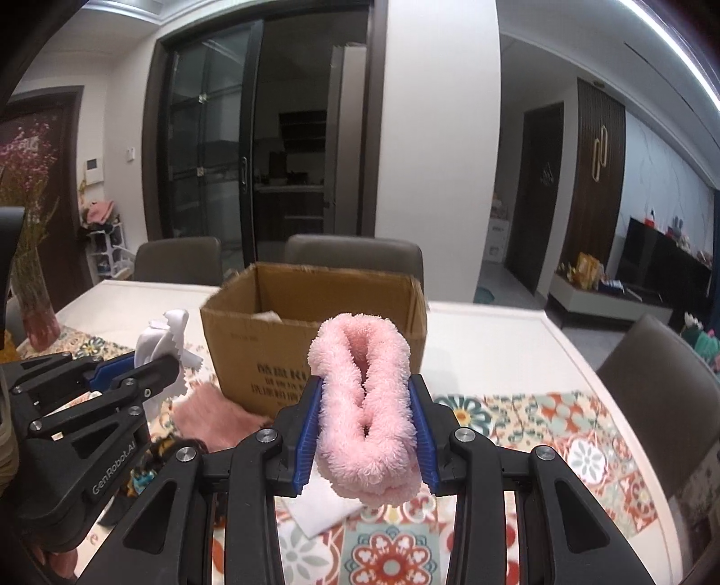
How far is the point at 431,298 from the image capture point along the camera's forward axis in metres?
1.539

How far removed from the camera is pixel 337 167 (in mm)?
1439

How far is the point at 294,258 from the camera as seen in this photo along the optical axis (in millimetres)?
702

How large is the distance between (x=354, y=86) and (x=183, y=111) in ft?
3.638

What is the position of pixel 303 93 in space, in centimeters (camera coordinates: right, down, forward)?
(-75.7, -270.3, 263.2)

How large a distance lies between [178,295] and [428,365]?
0.626 meters

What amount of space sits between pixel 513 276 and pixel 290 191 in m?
2.927

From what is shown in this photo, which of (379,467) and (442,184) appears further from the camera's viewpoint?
(442,184)

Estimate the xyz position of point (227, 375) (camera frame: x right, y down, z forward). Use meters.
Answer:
(-0.159, 0.076, 0.289)

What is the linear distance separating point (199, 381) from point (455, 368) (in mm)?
409

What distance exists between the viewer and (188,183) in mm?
1396

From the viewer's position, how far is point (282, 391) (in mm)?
285

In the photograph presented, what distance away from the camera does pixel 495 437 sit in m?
0.305

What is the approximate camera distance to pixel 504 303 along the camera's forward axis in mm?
2366

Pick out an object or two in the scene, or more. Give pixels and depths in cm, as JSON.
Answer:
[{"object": "flat pink cloth", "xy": [212, 414], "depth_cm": 27.6}, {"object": "white sheet", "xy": [324, 513], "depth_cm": 21.1}, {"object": "box", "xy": [234, 333], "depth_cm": 25.6}, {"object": "fluffy pink towel", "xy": [365, 397], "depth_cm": 10.9}]

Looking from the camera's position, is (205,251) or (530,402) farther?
(205,251)

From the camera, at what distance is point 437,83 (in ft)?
3.215

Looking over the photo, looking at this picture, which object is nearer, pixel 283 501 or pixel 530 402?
pixel 283 501
